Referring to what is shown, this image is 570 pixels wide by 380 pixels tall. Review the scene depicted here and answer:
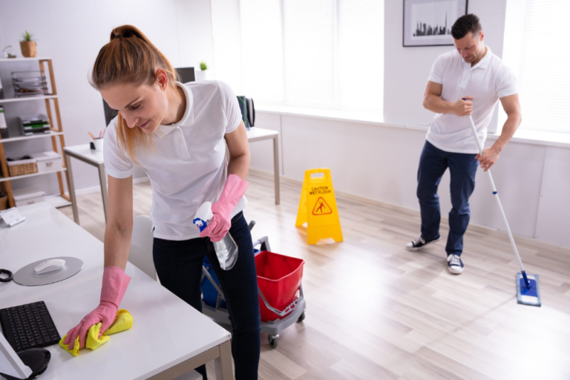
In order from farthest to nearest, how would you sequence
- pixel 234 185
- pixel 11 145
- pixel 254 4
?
pixel 254 4 → pixel 11 145 → pixel 234 185

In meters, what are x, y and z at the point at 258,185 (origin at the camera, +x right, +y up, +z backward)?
(-0.30, 0.05, -5.11)

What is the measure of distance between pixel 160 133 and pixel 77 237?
814 millimetres

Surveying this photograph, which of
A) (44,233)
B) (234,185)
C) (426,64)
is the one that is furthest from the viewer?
(426,64)

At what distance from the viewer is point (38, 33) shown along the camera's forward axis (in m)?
4.50

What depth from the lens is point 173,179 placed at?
1.37 meters

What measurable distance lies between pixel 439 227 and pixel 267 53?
322 cm

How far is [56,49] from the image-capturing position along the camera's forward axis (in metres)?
4.62

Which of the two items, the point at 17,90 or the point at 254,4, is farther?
the point at 254,4

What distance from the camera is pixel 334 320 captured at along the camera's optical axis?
247 cm

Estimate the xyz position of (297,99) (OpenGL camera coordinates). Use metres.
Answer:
(0.16, 1.08, -5.39)

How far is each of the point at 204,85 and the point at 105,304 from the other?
0.70 metres

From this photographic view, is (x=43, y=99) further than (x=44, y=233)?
Yes

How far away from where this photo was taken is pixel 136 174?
5352 mm

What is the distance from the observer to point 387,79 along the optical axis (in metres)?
3.90

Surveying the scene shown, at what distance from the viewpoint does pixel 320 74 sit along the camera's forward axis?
5.00m

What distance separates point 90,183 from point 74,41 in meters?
1.53

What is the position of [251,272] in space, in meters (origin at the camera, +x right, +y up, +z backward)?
(-0.11, -0.28, -1.51)

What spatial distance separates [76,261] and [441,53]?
301 centimetres

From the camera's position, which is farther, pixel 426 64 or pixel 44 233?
pixel 426 64

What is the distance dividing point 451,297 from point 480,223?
1.11 meters

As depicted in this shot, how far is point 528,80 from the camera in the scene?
3.32m

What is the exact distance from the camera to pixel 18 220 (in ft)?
6.67
